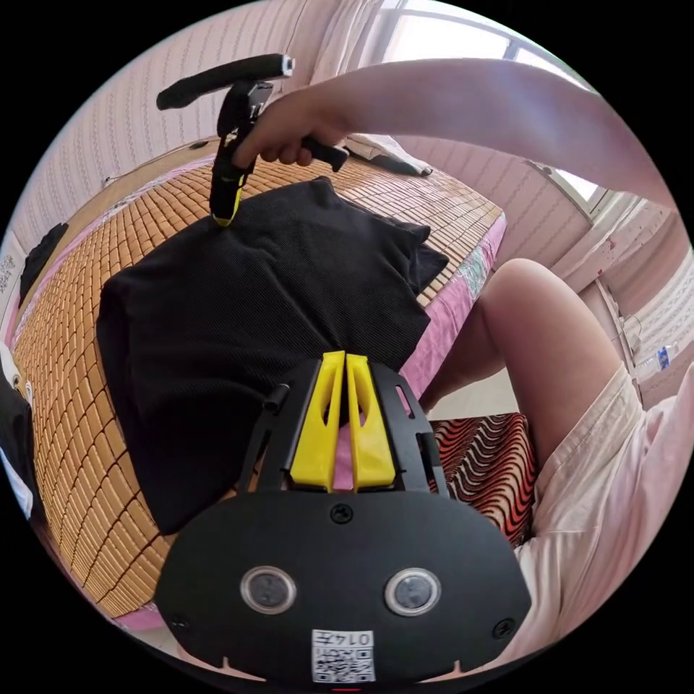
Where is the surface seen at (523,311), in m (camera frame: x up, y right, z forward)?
(0.067, 0.274, 0.251)

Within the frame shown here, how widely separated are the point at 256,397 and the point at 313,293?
0.394 ft

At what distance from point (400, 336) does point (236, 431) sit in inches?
7.20

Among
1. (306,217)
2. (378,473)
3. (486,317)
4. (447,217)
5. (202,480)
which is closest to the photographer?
(378,473)

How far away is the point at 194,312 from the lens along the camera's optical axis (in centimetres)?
17.2

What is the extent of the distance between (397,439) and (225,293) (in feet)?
0.707

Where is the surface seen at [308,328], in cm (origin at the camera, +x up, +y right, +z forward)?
(2.4, -4.0, 18.6)

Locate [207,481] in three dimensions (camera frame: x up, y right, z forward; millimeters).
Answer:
(-103, -116, 120)

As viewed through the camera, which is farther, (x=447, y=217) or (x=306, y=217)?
(x=447, y=217)

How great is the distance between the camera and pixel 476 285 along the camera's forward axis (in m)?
0.360

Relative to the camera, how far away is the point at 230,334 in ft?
0.567

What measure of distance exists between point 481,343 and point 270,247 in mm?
399

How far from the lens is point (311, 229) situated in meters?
0.262

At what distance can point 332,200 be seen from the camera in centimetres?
29.5

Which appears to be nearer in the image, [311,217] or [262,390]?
[262,390]

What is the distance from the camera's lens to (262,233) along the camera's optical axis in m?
0.235

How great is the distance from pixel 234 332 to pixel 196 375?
0.176 ft

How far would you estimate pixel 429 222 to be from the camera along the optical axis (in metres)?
0.387

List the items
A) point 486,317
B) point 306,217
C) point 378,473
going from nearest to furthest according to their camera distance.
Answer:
point 378,473 < point 306,217 < point 486,317

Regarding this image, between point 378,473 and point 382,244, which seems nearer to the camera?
point 378,473

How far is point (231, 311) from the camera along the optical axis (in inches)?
7.21

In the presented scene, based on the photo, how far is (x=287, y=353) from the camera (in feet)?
0.572

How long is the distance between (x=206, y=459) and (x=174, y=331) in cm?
13.0
